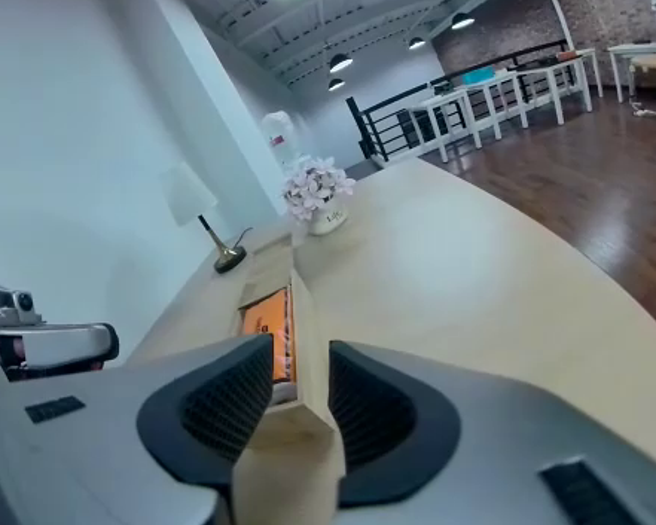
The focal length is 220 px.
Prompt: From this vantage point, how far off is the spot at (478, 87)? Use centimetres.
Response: 193.4 centimetres

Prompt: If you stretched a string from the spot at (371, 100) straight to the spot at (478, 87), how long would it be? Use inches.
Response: 119.2 inches

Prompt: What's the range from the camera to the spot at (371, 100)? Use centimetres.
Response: 433.0 centimetres

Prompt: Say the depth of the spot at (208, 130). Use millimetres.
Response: 1007 millimetres

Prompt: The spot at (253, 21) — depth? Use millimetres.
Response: 1874 millimetres

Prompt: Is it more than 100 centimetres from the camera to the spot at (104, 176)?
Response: no

